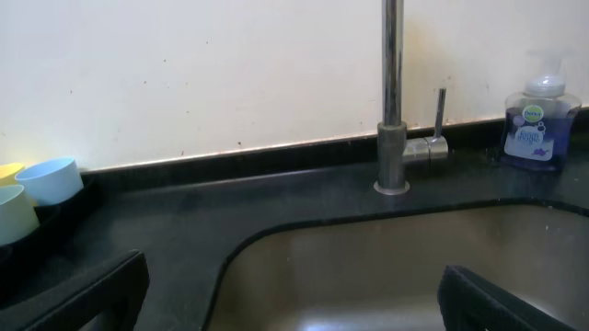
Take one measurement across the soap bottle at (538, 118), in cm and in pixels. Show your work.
Physical size ≈ 17.2 cm
Endpoints: (525, 167), (557, 52)
Apparent size = √((557 - 525)² + (167 - 52)²) = 119 px
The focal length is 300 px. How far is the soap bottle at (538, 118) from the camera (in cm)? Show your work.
Depth = focal length · physical size / apparent size = 300 · 17.2 / 119 = 43.4 cm
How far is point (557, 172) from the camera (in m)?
0.415
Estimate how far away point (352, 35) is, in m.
0.445
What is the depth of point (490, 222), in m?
0.388
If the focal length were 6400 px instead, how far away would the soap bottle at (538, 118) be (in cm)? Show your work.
Depth = focal length · physical size / apparent size = 6400 · 17.2 / 119 = 925.0 cm
